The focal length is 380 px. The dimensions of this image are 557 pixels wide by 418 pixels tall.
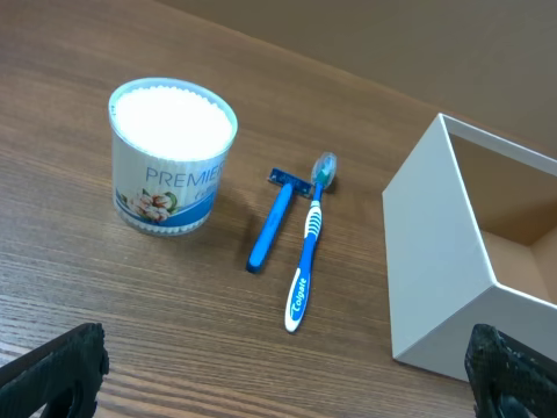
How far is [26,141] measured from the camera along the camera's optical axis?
0.297 metres

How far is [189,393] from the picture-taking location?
0.211 metres

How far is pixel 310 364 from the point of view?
0.245 m

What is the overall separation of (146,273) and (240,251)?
0.230ft

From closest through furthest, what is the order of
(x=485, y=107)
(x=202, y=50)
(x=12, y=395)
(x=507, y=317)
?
(x=12, y=395) < (x=507, y=317) < (x=202, y=50) < (x=485, y=107)

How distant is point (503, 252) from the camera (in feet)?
1.283

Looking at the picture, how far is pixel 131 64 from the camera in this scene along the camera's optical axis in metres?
0.414

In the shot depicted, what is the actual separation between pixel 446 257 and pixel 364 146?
0.762 ft

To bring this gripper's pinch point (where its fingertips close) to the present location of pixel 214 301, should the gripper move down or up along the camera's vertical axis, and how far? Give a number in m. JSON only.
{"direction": "down", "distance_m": 0.028}

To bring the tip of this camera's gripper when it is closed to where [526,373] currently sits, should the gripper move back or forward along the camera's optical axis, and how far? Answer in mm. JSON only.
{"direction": "back", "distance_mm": 24}

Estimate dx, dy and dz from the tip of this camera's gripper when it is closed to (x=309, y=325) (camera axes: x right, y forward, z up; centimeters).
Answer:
(2.0, 16.8, -4.8)

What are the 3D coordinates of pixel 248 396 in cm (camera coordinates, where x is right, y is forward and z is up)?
(-1.7, 21.9, -10.9)

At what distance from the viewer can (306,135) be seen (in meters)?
0.429

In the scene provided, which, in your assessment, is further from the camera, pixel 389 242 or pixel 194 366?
pixel 389 242

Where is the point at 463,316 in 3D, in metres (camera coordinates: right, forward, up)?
(0.108, 0.216, -0.063)

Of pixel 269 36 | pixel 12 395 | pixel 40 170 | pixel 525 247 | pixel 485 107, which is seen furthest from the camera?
pixel 485 107

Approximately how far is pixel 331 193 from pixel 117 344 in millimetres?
231

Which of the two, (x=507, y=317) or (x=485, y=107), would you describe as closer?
(x=507, y=317)

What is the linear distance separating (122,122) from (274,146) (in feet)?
0.625

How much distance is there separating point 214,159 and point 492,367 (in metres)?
0.192

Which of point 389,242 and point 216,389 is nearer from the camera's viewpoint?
point 216,389

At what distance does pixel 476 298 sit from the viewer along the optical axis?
203 millimetres

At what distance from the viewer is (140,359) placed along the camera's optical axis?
0.216 metres

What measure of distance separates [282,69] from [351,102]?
0.106 m

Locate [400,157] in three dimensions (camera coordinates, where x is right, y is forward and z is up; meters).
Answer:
(0.152, 0.463, 0.064)

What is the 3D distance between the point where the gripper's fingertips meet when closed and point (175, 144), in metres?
0.166

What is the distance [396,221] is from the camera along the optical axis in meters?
0.343
